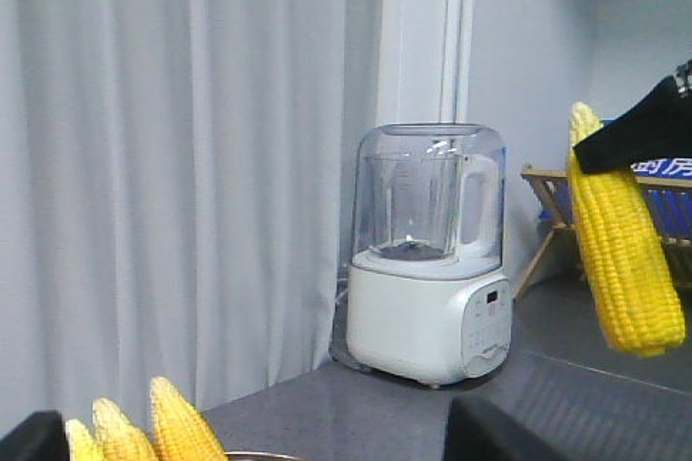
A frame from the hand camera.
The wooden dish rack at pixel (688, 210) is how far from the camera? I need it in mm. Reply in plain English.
From the viewpoint of this photo, the wooden dish rack at pixel (688, 210) is 1175 millimetres away.
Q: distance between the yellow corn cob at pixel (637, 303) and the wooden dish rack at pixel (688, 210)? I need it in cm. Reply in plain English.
The straight-line distance between the yellow corn cob at pixel (637, 303) and the wooden dish rack at pixel (688, 210) is 81.5 centimetres.
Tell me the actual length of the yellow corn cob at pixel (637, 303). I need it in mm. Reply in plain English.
At full length, the yellow corn cob at pixel (637, 303) measures close to 134 millimetres.
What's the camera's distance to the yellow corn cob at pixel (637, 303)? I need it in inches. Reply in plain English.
Measured from the camera, the yellow corn cob at pixel (637, 303) is 19.9 inches away.
